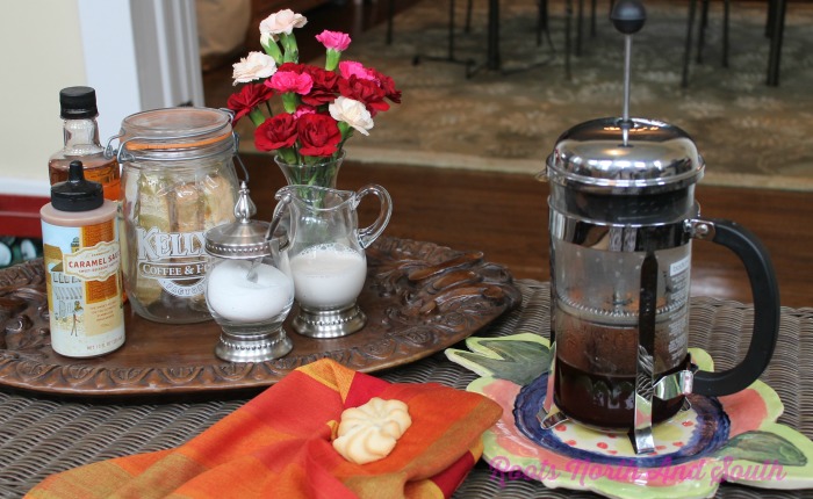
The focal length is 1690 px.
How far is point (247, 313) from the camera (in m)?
1.370
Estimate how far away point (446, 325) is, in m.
1.467
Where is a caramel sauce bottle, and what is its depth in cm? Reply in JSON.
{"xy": [81, 268], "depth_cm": 135.7}
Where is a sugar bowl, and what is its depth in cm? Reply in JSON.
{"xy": [247, 287], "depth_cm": 136.7}
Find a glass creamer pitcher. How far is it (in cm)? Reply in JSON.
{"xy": [329, 255], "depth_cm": 142.9}
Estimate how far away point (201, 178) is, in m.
1.461
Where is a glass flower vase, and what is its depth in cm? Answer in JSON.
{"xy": [313, 172], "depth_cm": 144.6}
